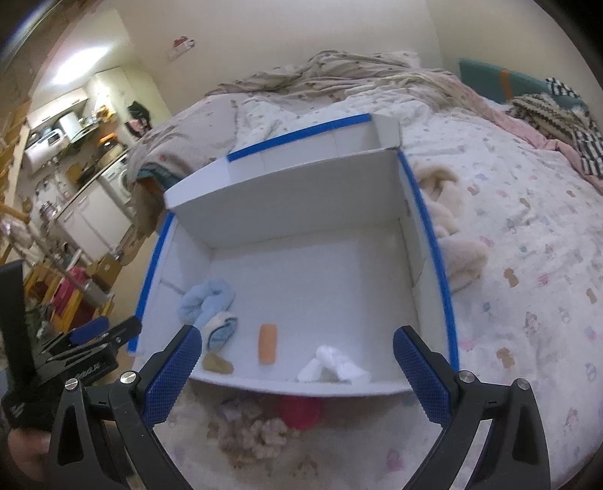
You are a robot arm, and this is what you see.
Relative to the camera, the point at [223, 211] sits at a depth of 32.6cm.
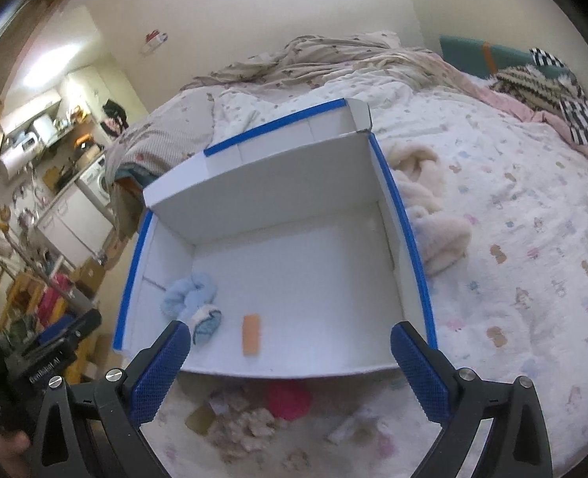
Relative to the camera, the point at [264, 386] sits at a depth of 24.5cm.
